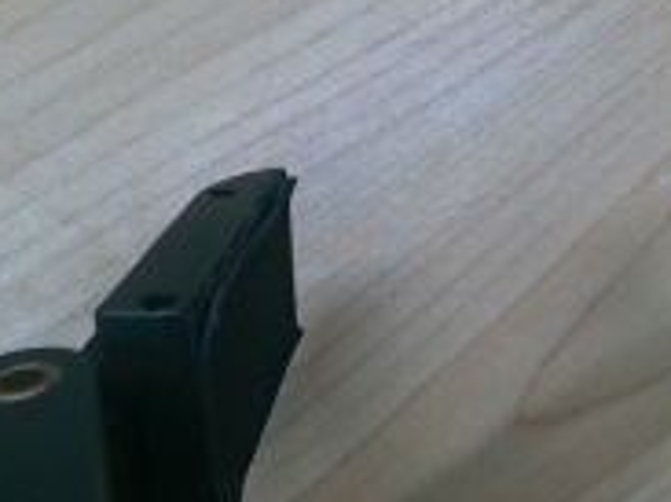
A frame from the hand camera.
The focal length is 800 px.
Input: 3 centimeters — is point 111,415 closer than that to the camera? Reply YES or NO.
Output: NO
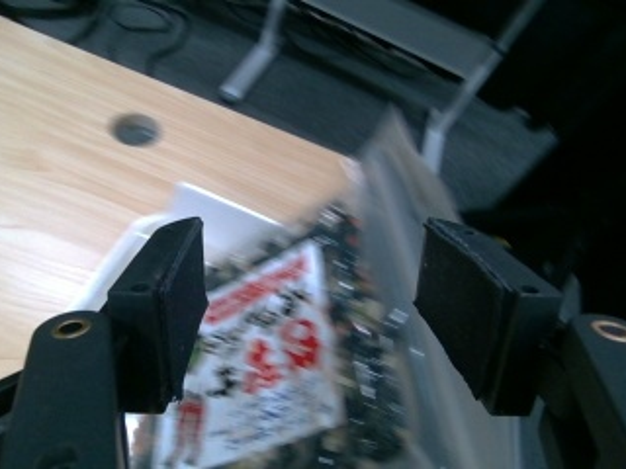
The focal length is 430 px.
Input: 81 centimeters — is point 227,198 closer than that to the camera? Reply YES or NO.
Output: YES
